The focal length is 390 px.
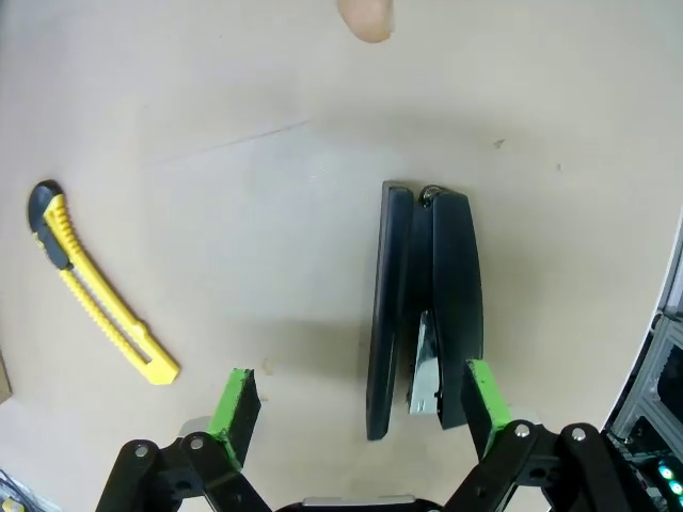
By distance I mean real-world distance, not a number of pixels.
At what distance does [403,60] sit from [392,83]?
1.3 centimetres

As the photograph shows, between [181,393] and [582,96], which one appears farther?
[181,393]

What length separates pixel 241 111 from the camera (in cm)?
17.1

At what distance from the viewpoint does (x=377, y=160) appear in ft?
0.564

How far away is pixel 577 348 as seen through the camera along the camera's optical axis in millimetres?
188

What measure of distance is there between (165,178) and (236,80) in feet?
0.202

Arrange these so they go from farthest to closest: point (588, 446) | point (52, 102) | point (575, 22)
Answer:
point (52, 102)
point (575, 22)
point (588, 446)

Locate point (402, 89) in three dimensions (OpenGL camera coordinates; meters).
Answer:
(0.028, 0.080, -0.162)

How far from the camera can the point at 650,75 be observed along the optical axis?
14.5 centimetres

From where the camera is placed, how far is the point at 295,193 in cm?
17.9

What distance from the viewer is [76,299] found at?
207 millimetres

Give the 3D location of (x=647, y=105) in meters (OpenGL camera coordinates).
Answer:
(0.167, 0.087, -0.150)

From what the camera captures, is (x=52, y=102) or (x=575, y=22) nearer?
(x=575, y=22)

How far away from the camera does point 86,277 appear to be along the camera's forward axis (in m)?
0.192

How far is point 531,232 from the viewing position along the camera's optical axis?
0.174m

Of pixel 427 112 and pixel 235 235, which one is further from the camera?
pixel 235 235

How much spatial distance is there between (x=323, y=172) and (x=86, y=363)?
206 millimetres

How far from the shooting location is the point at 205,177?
180 millimetres

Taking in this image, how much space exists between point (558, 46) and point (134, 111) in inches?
8.69

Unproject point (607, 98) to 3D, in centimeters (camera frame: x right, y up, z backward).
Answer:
(13.7, 8.5, -15.2)

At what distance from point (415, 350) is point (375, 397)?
0.095 feet

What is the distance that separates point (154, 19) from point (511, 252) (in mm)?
223

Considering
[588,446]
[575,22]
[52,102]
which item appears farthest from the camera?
[52,102]
